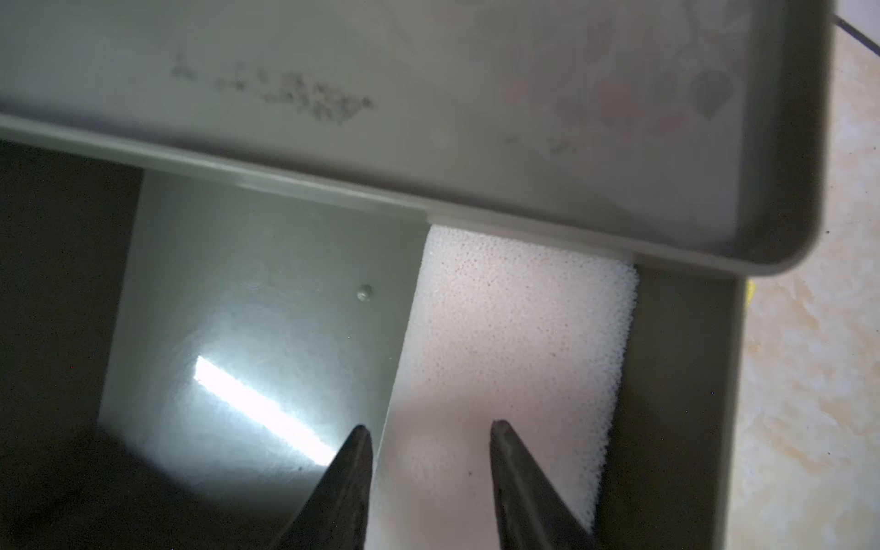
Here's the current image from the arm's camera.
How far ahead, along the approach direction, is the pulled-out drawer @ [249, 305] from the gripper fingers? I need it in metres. 0.041 metres
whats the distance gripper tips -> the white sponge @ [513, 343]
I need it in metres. 0.044 metres
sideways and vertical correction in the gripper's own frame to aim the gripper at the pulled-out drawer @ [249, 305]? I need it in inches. 2.9 inches left, 0.8 inches up
